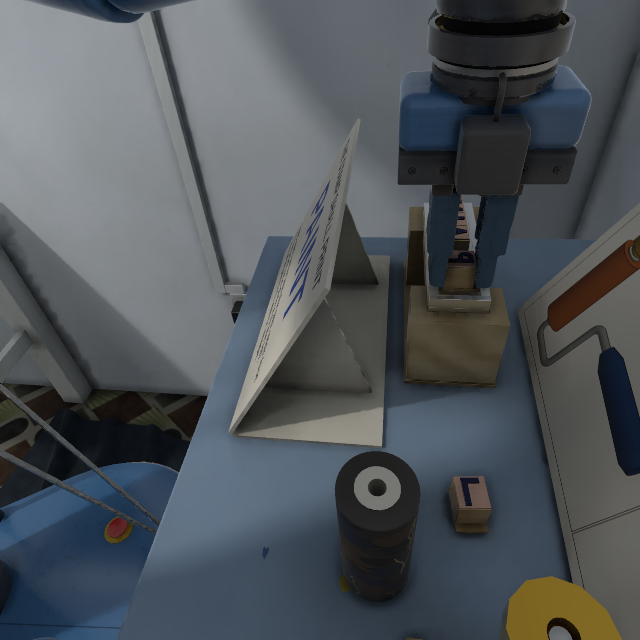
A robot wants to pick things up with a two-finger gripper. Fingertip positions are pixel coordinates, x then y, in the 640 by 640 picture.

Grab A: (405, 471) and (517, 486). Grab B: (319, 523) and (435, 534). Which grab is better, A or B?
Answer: B

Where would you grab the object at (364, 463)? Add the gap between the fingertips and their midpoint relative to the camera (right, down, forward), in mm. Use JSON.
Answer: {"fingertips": [[317, 512], [438, 521]], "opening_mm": 62, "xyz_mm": [29, 102, 243]}

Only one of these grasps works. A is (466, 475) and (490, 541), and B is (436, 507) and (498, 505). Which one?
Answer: A

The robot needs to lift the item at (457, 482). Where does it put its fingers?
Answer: [[436, 495], [499, 519]]

